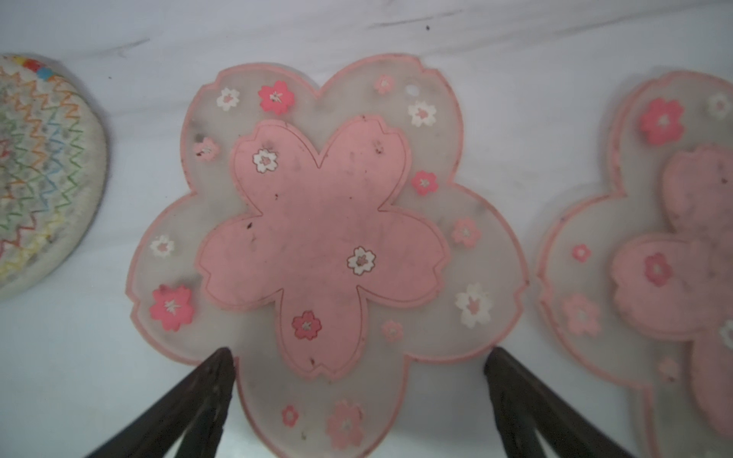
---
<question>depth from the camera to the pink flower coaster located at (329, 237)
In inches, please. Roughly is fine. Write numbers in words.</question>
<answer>Four inches.</answer>
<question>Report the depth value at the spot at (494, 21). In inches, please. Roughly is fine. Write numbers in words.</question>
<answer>Four inches.</answer>
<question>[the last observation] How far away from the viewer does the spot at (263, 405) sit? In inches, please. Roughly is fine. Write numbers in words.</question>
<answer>Four inches.</answer>
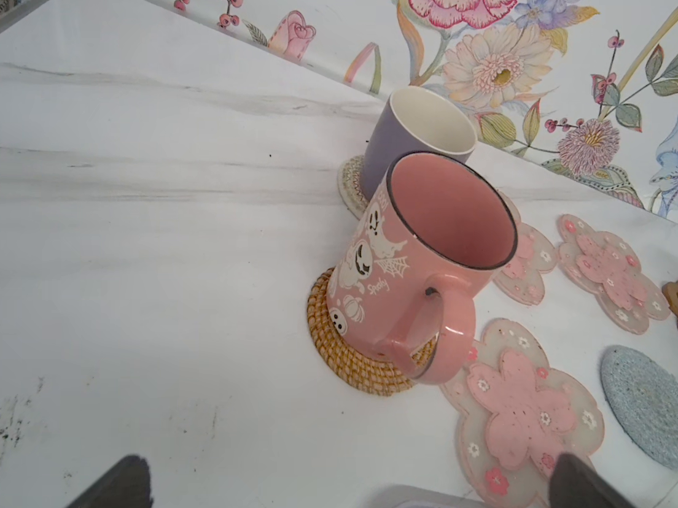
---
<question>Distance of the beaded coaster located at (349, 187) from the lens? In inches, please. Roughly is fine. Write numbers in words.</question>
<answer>Sixteen inches.</answer>
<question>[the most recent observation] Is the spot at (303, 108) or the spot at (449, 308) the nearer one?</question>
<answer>The spot at (449, 308).</answer>
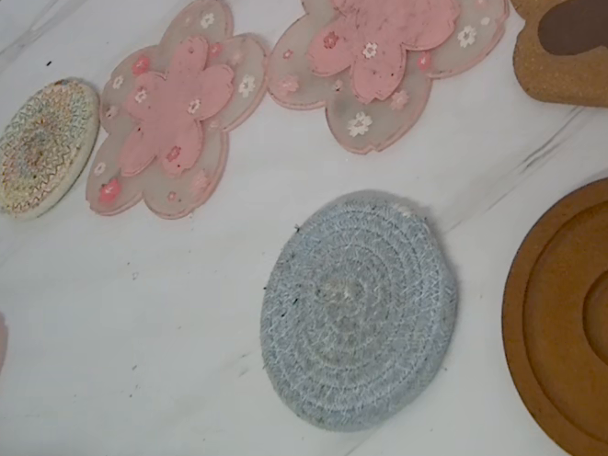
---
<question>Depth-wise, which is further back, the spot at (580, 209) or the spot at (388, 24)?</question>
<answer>The spot at (388, 24).</answer>
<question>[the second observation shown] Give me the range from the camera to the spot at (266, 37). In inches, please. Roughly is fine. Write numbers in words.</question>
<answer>Twenty-one inches.</answer>
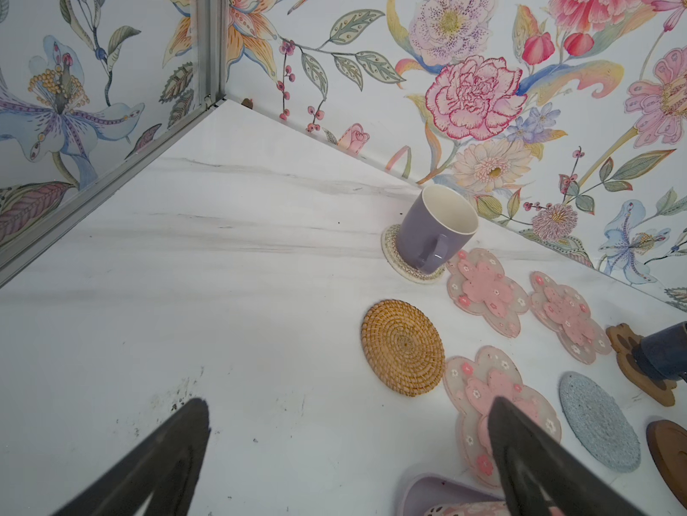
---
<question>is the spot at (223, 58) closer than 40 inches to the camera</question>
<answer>Yes.</answer>
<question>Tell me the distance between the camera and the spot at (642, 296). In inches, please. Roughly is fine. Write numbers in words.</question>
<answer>Twenty-four inches.</answer>
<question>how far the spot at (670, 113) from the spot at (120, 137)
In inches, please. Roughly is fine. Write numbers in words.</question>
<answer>Thirty-three inches.</answer>
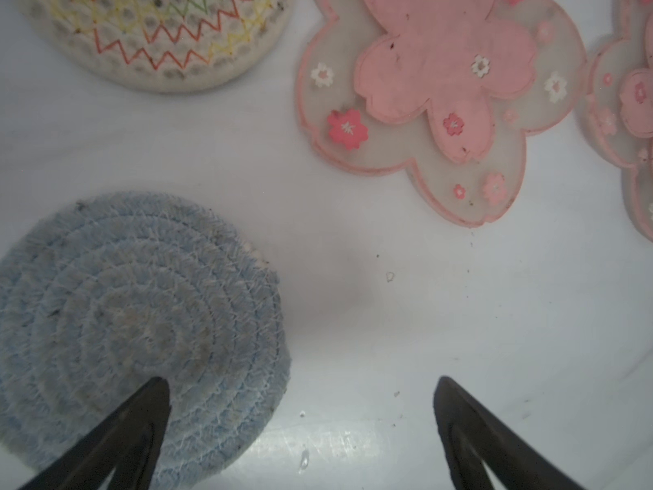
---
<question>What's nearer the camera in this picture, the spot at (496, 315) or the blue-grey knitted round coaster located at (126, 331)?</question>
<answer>The blue-grey knitted round coaster located at (126, 331).</answer>
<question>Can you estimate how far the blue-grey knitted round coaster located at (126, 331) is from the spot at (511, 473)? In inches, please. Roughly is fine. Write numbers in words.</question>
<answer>Five inches.</answer>
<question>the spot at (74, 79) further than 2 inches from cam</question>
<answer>Yes.</answer>
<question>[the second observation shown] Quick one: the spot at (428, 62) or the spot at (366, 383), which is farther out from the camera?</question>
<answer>The spot at (428, 62).</answer>
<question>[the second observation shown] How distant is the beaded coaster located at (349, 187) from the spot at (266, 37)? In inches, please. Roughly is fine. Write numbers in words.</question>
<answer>Eleven inches.</answer>
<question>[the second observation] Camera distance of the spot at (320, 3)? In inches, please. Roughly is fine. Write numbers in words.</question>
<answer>Twenty inches.</answer>
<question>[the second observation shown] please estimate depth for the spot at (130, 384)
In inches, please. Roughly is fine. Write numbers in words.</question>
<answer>Ten inches.</answer>
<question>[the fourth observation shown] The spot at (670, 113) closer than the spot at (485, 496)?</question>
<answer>No.</answer>
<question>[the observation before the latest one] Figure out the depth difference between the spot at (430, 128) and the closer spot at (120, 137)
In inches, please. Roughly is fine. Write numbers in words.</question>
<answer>Five inches.</answer>
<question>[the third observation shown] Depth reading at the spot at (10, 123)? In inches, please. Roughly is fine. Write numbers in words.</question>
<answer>Twenty-two inches.</answer>
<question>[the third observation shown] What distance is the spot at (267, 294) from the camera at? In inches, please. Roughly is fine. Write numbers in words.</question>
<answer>Thirteen inches.</answer>
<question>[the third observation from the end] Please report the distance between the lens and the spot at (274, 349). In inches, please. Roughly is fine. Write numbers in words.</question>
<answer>Thirteen inches.</answer>
